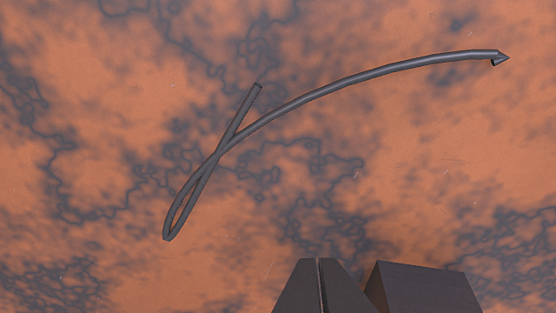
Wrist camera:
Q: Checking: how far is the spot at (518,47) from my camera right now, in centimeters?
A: About 16.6cm.
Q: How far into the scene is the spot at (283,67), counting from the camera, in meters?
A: About 0.174m.
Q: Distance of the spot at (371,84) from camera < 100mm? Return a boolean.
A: False
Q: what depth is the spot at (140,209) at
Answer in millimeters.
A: About 220mm.
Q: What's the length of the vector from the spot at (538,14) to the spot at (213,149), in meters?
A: About 0.154m.
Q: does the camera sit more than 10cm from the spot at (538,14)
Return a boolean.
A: True
